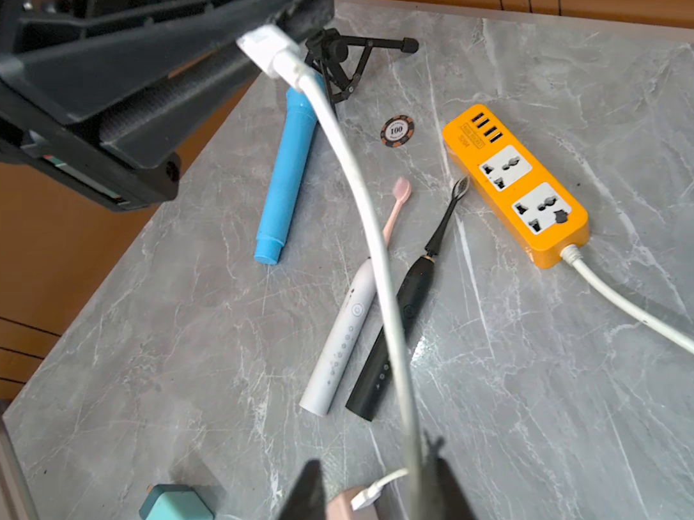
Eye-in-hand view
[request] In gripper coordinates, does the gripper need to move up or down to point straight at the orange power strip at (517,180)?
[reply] Down.
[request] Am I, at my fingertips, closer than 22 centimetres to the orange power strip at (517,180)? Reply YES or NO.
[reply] NO.
